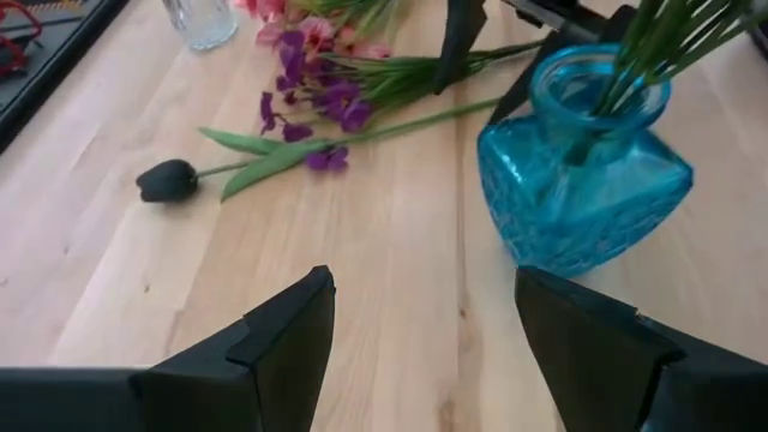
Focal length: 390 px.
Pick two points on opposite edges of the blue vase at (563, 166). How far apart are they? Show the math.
Real size ≈ 8.5 cm
Endpoints: (489, 207), (660, 113)
Size in pixels = √((660 − 489)² + (207 − 113)²) = 195 px
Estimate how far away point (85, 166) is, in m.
0.38
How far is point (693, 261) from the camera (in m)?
0.22
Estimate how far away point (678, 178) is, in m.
0.15
